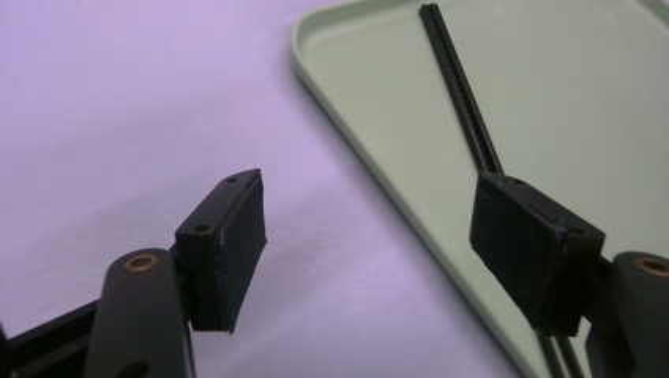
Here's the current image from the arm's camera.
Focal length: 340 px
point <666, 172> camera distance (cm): 23.3
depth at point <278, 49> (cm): 19.2
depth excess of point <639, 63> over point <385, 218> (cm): 12.3
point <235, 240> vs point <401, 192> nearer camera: point <235, 240>
